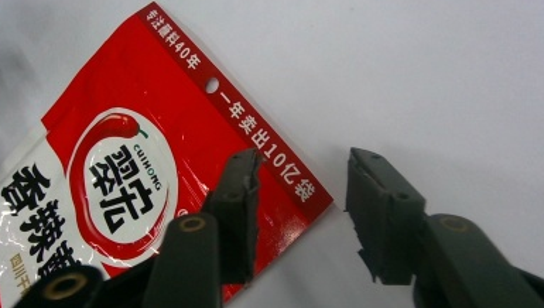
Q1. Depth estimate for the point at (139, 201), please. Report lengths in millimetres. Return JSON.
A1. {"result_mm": 145}

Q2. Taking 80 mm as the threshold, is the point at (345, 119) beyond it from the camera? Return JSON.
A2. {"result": true}

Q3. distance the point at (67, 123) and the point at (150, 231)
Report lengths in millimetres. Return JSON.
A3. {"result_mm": 92}

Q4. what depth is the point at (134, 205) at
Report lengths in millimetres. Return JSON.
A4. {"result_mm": 145}

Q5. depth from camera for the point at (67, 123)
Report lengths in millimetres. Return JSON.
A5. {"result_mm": 179}

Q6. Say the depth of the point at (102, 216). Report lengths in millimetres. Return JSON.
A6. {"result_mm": 151}

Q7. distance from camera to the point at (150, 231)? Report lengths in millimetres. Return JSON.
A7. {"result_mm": 138}

